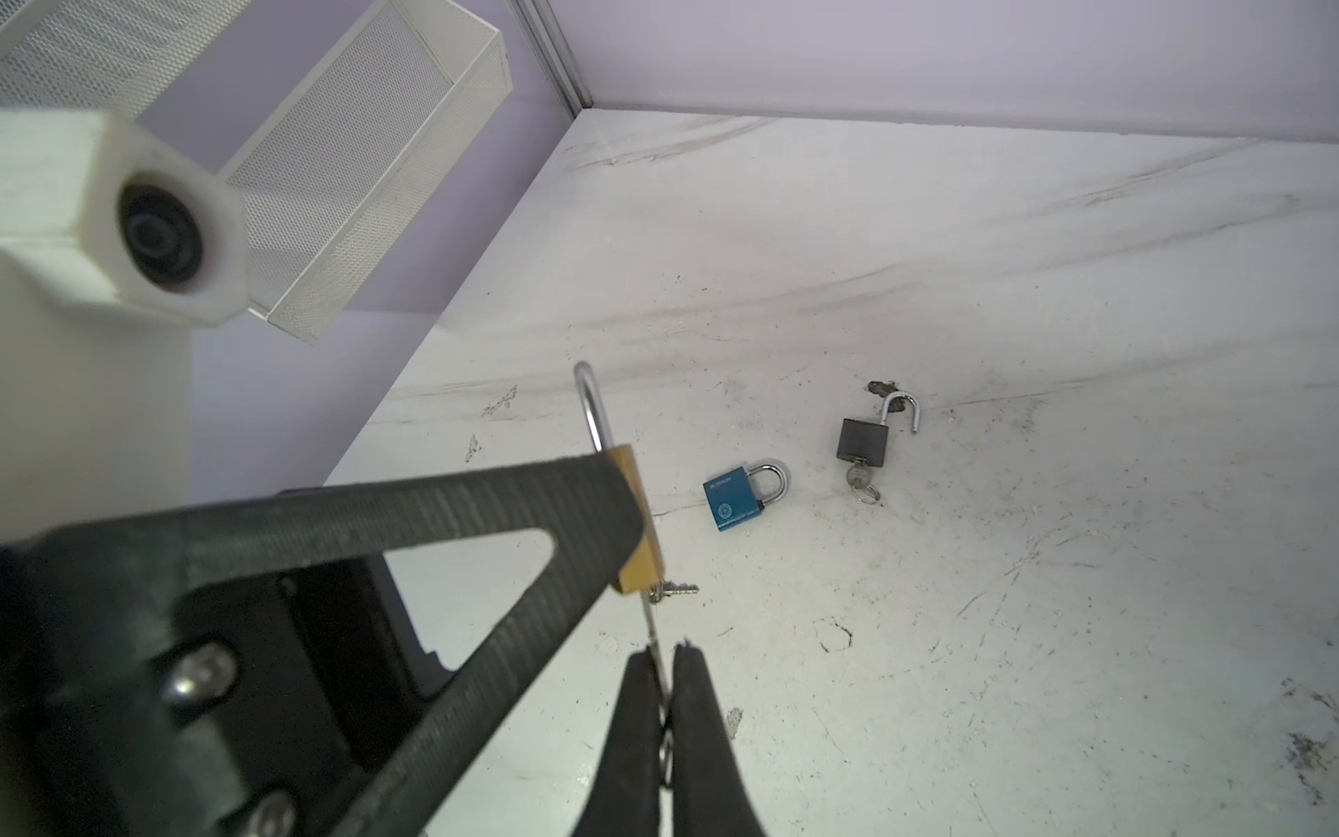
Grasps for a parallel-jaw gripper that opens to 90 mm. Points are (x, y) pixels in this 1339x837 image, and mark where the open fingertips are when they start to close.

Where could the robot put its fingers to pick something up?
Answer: [[736, 460], [764, 531]]

